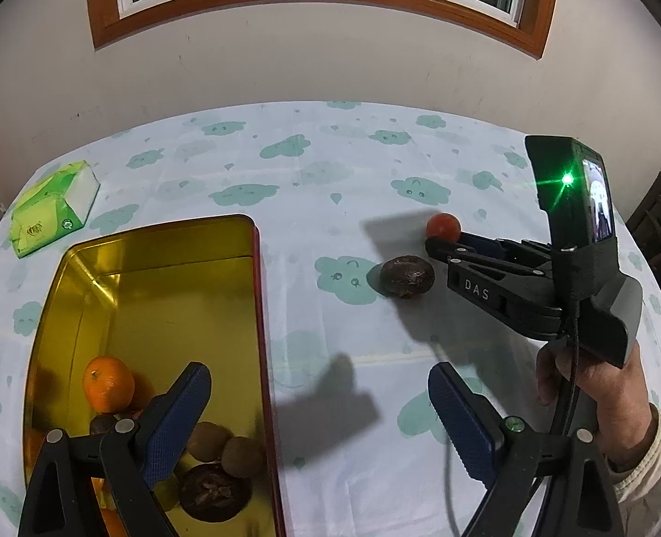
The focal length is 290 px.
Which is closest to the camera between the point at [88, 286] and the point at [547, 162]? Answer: The point at [547, 162]
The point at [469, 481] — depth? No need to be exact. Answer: Roughly 5 in
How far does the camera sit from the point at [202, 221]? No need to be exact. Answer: Roughly 7 in
